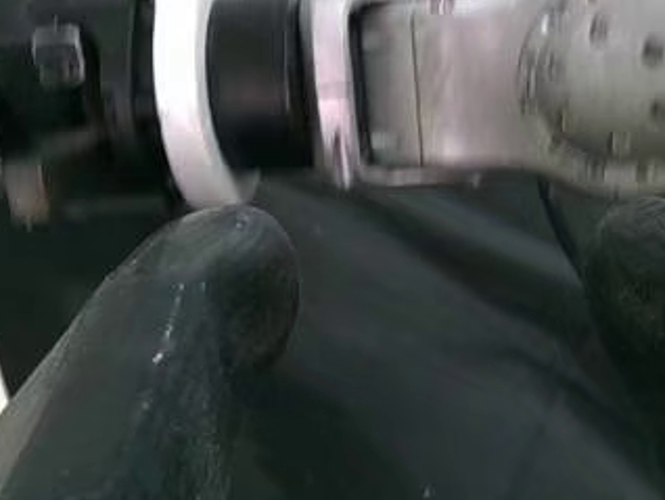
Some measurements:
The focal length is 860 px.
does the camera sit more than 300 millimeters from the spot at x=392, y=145 no
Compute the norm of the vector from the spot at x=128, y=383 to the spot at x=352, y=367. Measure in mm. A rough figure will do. 185 millimeters
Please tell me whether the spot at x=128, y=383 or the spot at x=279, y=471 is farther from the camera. the spot at x=279, y=471
